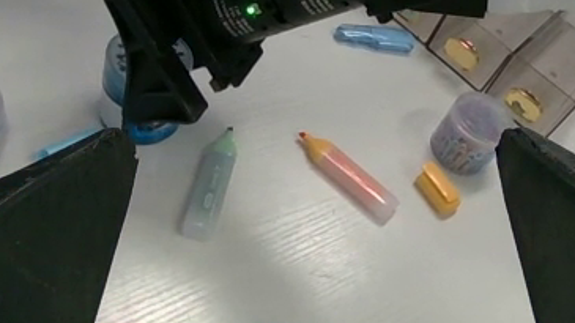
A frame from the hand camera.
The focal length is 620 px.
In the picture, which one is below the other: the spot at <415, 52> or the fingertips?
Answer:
the fingertips
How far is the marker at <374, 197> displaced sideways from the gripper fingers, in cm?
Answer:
right 3.6 cm
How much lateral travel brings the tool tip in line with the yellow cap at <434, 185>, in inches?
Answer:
right 3.5 in
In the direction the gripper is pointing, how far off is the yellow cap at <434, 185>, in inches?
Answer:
6.9 in
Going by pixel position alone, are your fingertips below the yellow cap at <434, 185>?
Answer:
no
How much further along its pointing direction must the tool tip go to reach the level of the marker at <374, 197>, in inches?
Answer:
6.2 in
